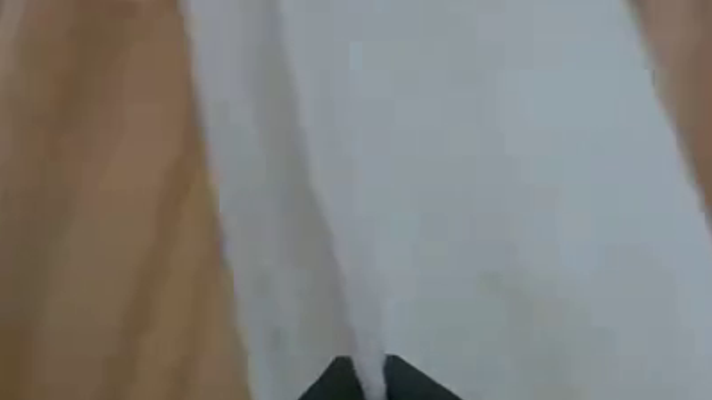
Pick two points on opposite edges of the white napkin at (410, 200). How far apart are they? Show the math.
Actual size ≈ 12.2 cm
Edge pixels: (226, 232), (678, 154)
Size in the image = √((678 − 226)² + (232 − 154)²) = 459 px
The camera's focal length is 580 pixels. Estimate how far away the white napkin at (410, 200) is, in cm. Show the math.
Depth = focal length × actual size / size in the image = 580 × 12.2 / 459 = 15.4 cm
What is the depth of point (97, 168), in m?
0.151
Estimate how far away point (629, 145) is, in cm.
15.3
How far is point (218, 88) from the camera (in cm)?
15.6
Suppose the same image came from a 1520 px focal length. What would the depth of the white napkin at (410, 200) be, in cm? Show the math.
Depth = focal length × actual size / size in the image = 1520 × 12.2 / 459 = 40.4 cm
